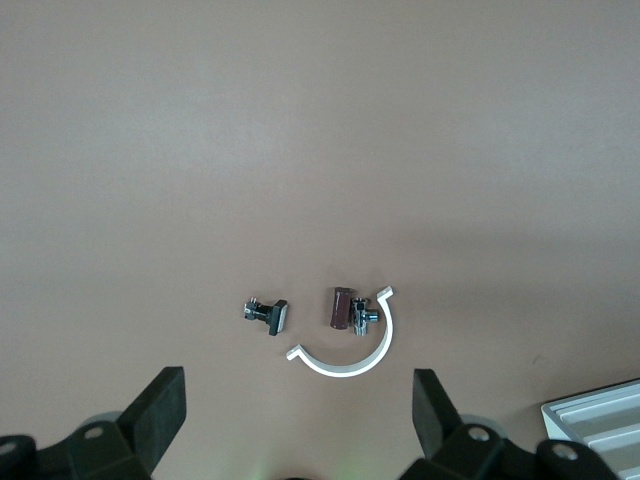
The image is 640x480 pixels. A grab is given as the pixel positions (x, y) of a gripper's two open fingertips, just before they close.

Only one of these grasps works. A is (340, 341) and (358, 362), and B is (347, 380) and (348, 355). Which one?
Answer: B

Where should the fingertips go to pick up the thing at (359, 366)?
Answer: [[355, 352], [373, 372]]

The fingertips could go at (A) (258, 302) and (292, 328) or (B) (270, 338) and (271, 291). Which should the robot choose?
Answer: B

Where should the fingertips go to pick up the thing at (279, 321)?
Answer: [[266, 299], [266, 335]]

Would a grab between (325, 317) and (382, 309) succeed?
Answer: No

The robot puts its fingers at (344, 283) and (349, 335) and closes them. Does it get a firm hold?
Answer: Yes

